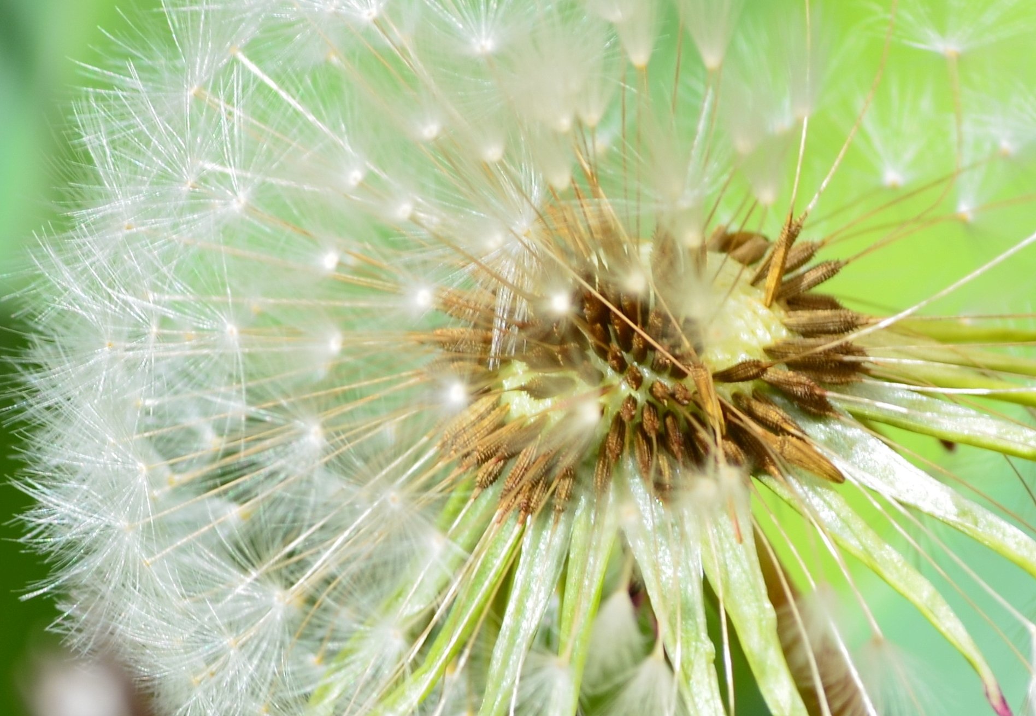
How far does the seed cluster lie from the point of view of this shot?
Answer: Approximately 5.6 centimetres.
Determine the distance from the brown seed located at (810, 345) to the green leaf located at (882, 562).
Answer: Approximately 0.8 centimetres.
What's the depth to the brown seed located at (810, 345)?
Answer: Approximately 5.5 centimetres.
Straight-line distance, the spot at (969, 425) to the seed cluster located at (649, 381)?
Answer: Approximately 1.1 centimetres.
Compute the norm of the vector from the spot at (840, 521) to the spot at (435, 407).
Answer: Approximately 1.5 centimetres.
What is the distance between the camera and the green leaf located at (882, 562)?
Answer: Approximately 5.3 centimetres.
